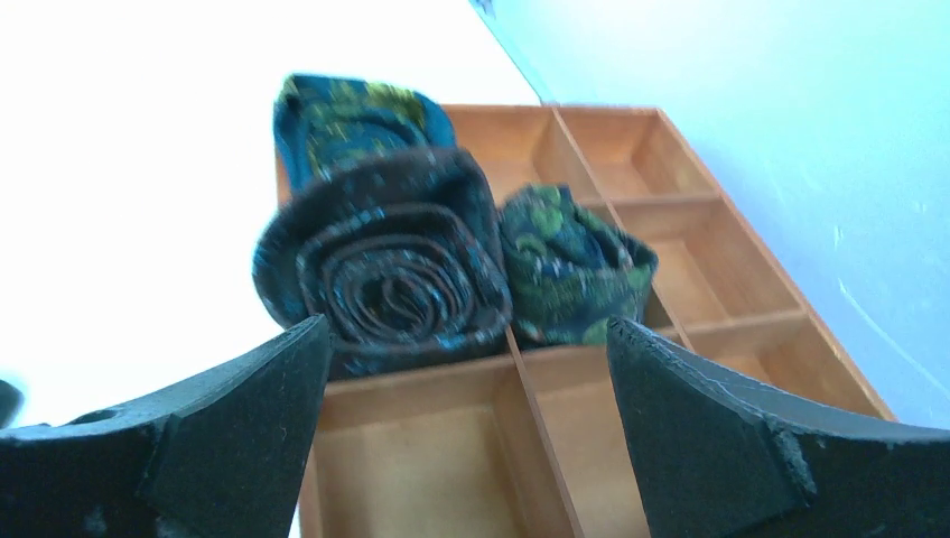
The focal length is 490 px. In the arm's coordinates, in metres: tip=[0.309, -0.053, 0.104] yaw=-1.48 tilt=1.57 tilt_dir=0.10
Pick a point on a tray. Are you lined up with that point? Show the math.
Tray: at (695, 281)
Where the gripper would land if it went straight down: (427, 431)
Offset right in the image ~ 0.164 m
Offset up in the image ~ 0.109 m
Image right, in the arm's axes = (cos(yaw), sin(yaw)) = (cos(-1.48), sin(-1.48)) = (0.091, -0.996)
Image up, in the arm's axes = (-sin(yaw), cos(yaw)) = (0.996, 0.091)
Move = offset right * image right + offset up * image up = 0.164 * (0.091, -0.996) + 0.109 * (0.996, 0.091) = (0.123, -0.153) m
Target = tip + move = (0.309, -0.053) + (0.123, -0.153) = (0.432, -0.206) m
Distance to move = sqrt(0.123**2 + (-0.153)**2) = 0.196 m
Lined up (within 0.02 m)? 0.196 >= 0.02, so no
